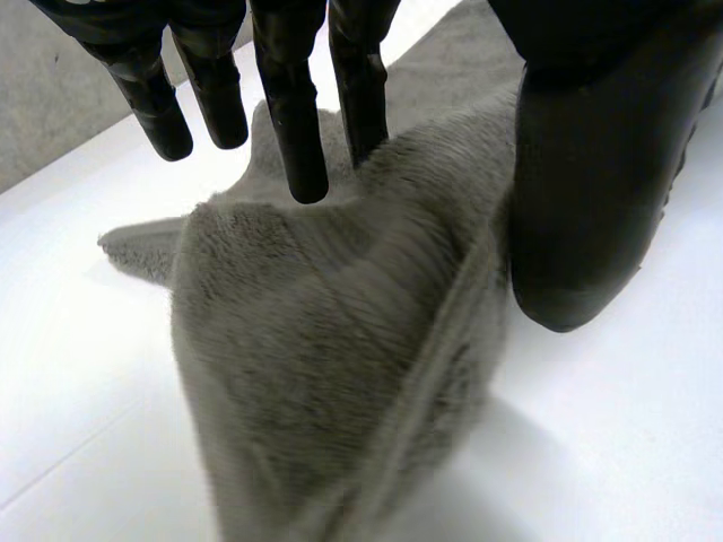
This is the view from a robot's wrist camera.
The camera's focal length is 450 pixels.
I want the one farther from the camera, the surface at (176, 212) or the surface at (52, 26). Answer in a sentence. The surface at (52, 26) sits farther back.
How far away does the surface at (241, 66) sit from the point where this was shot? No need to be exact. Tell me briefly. Roughly 649 mm from the viewpoint.
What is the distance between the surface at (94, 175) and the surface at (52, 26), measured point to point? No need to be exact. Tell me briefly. Looks like 201 mm.
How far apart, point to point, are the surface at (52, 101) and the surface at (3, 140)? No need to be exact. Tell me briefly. About 80 mm, straight-line.
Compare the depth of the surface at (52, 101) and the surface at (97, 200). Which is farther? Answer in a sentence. That's the surface at (52, 101).
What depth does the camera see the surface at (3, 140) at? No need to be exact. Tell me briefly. 577 mm from the camera.
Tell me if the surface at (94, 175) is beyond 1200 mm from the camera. no
